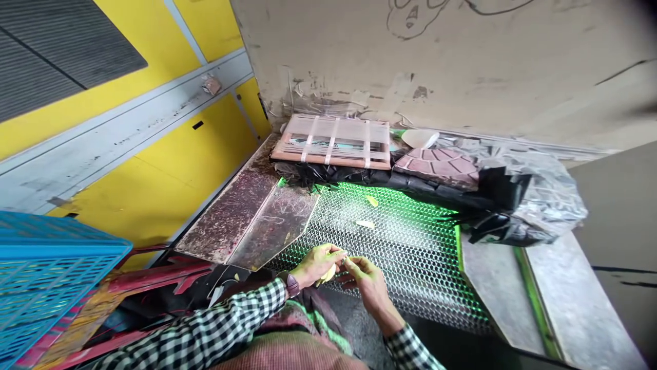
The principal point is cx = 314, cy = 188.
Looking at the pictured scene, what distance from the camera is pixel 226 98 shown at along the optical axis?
1050 mm

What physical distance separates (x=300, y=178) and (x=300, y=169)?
1.58 inches

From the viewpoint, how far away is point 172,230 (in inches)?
42.83

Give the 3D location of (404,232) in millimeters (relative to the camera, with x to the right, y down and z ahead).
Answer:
(275, 177, 494)

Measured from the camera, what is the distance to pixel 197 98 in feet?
2.915

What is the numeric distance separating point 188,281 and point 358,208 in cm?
96.8

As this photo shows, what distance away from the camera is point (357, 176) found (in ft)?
1.331

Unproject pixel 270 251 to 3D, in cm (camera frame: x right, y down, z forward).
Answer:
(-11.9, 22.6, 43.6)

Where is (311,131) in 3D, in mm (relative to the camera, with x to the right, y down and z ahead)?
(-9, -217, 461)

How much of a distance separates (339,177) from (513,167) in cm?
45.4

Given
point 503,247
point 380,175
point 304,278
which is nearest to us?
point 304,278

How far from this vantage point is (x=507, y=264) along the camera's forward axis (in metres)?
0.421

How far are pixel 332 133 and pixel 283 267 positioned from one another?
1.691 ft

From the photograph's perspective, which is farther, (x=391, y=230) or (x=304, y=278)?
(x=391, y=230)

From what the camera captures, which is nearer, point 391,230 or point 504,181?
point 504,181

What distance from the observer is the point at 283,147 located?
1.401 feet

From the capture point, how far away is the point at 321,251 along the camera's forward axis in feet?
1.241

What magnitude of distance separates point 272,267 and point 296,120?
1.843 feet

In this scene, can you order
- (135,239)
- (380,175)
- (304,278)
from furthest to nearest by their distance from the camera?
(135,239), (380,175), (304,278)

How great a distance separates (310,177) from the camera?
0.454 metres

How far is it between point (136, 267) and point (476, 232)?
65.56 inches

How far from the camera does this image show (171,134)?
855mm
